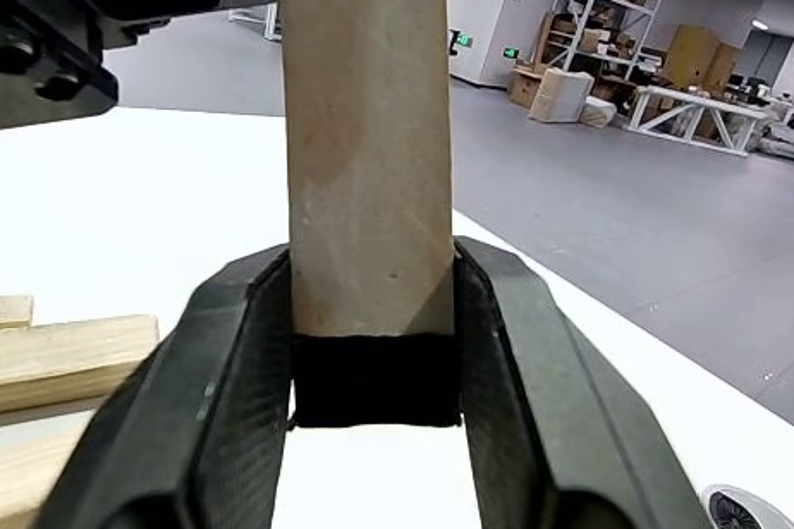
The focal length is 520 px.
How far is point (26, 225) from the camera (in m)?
0.40
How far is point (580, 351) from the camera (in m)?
0.07
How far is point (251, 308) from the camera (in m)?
0.07
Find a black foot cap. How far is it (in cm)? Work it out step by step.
Location: (378, 382)
Opposite edges: (375, 338), (376, 425)
Size in the image = sqrt((376 - 375)**2 + (425 - 338)**2) = 87 px
Real size ~ 1.5 cm
Depth = focal length * real size / size in the image = 520 * 1.5 / 87 = 9.0 cm
